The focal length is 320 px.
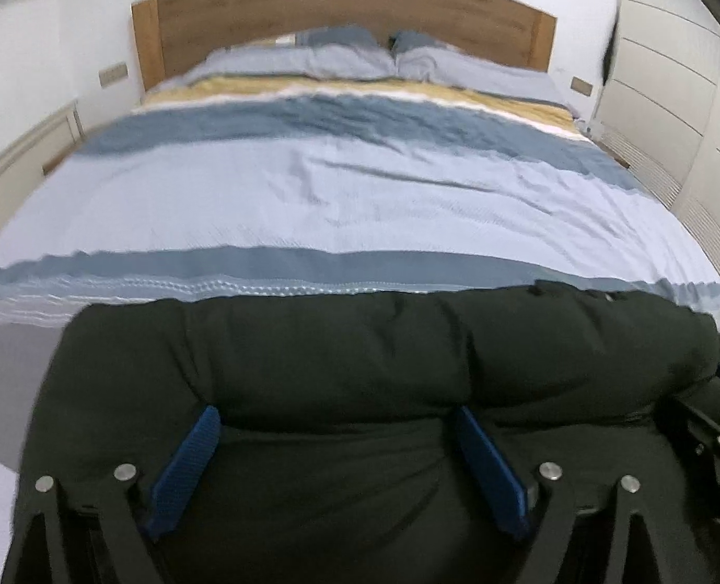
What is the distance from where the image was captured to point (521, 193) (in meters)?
0.429

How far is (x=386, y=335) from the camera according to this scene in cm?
11.6

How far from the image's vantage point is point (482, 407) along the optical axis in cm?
11.3

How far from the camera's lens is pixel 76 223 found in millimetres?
313

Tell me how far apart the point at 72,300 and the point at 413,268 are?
13.71 inches

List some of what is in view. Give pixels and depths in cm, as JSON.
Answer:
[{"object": "bulky black padded coat", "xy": [341, 372], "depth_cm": 10.8}]

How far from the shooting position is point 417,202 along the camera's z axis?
14.73 inches

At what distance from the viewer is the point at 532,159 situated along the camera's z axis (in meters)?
0.532

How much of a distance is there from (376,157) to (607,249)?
36.9 centimetres

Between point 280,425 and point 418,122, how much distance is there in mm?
641

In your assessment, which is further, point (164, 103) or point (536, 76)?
point (536, 76)

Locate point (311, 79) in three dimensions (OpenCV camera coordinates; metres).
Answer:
(-0.136, -0.662, 0.821)

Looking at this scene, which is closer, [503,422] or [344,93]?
[503,422]

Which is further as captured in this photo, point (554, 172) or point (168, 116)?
point (168, 116)

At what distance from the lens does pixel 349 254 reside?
300mm

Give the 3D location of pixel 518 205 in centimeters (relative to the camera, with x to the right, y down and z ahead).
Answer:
(22.2, -12.3, 39.8)

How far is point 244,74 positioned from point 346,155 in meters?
0.699

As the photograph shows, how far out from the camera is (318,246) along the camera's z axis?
0.308 metres
